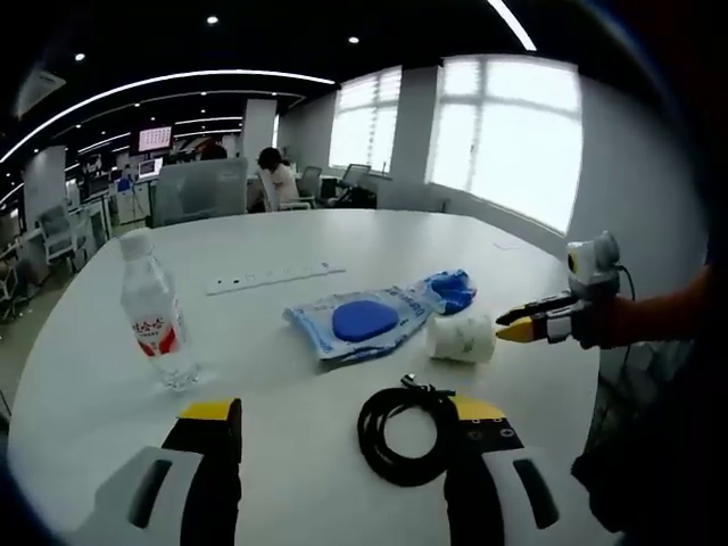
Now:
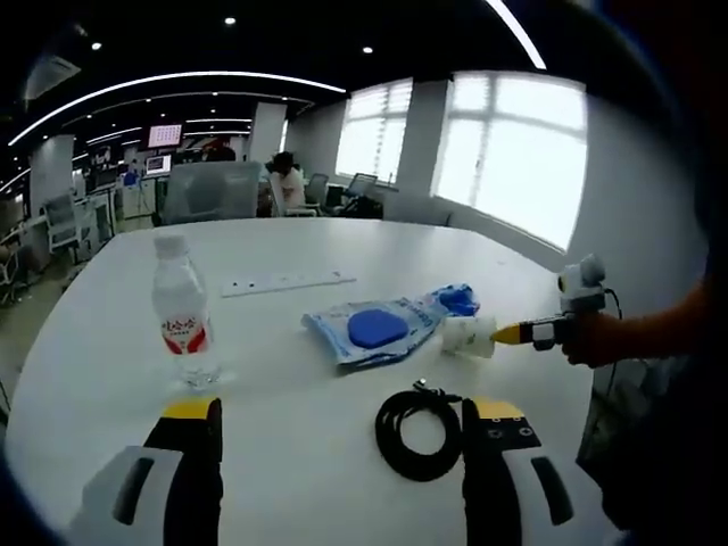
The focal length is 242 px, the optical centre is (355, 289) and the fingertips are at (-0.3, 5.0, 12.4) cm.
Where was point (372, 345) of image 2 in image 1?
[358, 338]
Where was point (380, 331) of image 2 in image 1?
[367, 323]
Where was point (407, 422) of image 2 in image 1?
[392, 422]
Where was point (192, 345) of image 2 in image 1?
[163, 345]
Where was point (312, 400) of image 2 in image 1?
[292, 400]
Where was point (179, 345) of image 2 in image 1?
[150, 346]
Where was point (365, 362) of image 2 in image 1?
[349, 357]
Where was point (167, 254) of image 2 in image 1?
[132, 255]
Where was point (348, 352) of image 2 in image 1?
[331, 346]
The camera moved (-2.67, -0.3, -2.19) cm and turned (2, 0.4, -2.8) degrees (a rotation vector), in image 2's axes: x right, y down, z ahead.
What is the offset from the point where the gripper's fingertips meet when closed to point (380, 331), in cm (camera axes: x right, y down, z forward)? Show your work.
Same point in image 1: (367, 323)
Lens distortion: small
With the camera's turn undone = (367, 323) rotated by (-2, -0.4, 2.8) degrees = (363, 332)
Parallax in x = 363 - 380 = -17 px
Pixels from centre = 363 - 355 = 8 px
Depth = (focal length * move right - pixels from centre * move ahead) / parallax = (242 * (-2.67) - 8 * (-2.19)) / (-17) = (-646.14 - (-17.52)) / (-17) = -628.62 / (-17) = 37.0 cm
Right of the camera = (x - centre x) * depth / focal length = (380 - 355) * 37.0 / 242 = 3.8 cm
Down from the camera = (y - centre y) * depth / focal length = (331 - 289) * 37.0 / 242 = 6.4 cm
Offset = (right, down, depth) - fingertips = (3.8, 6.4, 37.0) - (-0.3, 5.0, 12.4) = (4.1, 1.4, 24.6) cm
Is that point where the fingertips would close? no
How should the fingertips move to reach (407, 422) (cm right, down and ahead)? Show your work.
Same point in image 1: (392, 422)
Lens distortion: too large to triangulate
Depth by eye ≈ 24.0 cm
Right of the camera ≈ 5.8 cm
Down from the camera ≈ 15.1 cm
Offset = (right, down, depth) - fingertips = (5.8, 15.1, 24.0) - (-0.3, 5.0, 12.4) = (6.1, 10.1, 11.6) cm
Is that point where the fingertips would close? no
